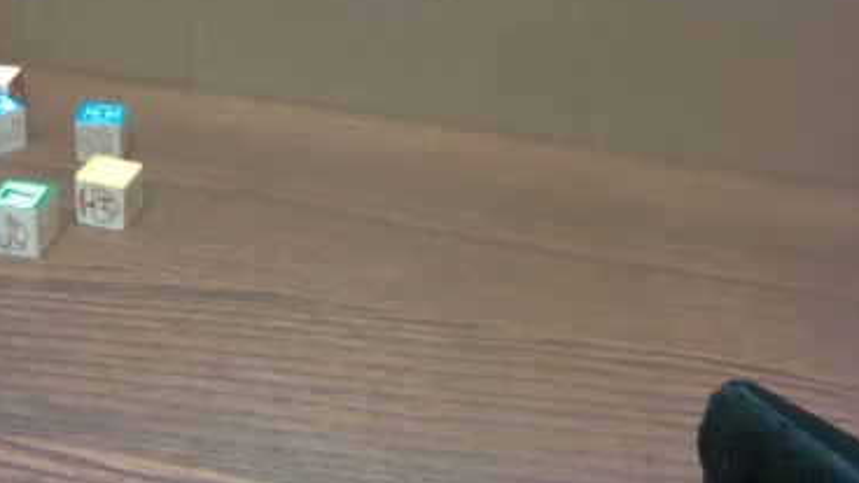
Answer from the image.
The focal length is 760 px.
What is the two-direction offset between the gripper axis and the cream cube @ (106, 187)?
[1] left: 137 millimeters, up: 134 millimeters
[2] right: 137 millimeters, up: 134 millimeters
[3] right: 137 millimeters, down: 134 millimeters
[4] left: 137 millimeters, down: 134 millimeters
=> [4]
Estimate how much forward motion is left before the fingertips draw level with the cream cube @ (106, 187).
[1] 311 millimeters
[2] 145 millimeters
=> [1]
